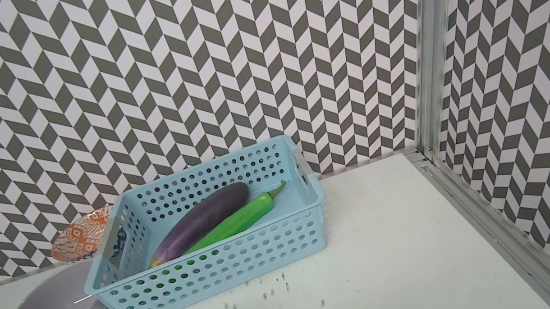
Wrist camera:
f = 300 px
The blue basket seen at (144,293) is the destination. Which way should the green pepper be pushed: left or right?
[A] right
[B] left
Answer: [B] left
To reach the blue basket seen at (144,293), which vertical direction in the picture must the green pepper travel?
[A] down
[B] up
Answer: [A] down
